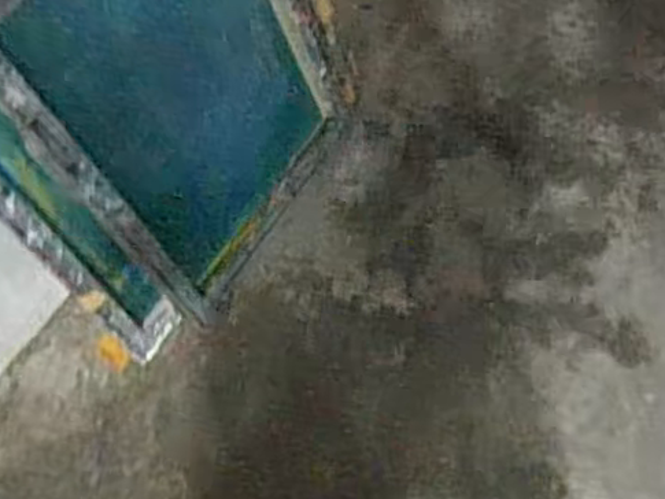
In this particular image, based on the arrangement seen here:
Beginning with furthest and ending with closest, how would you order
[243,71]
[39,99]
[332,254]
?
[332,254]
[243,71]
[39,99]

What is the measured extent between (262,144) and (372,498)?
573mm

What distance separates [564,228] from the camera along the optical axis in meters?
1.51

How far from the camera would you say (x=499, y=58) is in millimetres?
1676

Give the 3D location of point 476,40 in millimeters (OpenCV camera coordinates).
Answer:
(275, -400, 1705)

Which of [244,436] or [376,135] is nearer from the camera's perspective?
[244,436]

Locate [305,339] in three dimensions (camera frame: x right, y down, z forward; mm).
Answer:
(-45, 146, 1463)

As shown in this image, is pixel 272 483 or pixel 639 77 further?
pixel 639 77

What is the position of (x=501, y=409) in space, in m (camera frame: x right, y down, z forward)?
(0.259, 0.245, 1.389)

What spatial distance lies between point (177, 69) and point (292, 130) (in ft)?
0.85

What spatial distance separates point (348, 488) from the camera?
4.502ft

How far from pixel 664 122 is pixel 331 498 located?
0.88m

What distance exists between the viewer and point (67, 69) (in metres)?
1.11

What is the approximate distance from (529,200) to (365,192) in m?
0.28

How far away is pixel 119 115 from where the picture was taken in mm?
1208

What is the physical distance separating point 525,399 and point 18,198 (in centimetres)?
79.7

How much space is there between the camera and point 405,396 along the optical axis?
141.8 centimetres

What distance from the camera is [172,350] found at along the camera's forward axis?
1444 mm

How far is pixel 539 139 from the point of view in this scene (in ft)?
5.23

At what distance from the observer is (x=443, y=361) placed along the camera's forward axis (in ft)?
4.70

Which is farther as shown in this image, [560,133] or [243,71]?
[560,133]

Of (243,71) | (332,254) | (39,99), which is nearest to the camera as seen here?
(39,99)

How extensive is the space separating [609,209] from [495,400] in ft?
1.26
